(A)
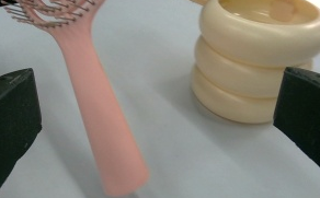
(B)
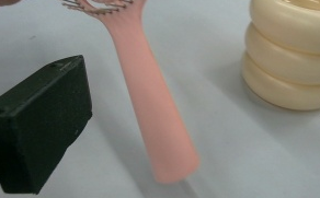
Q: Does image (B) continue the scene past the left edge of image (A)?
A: yes
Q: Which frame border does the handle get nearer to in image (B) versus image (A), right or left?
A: right
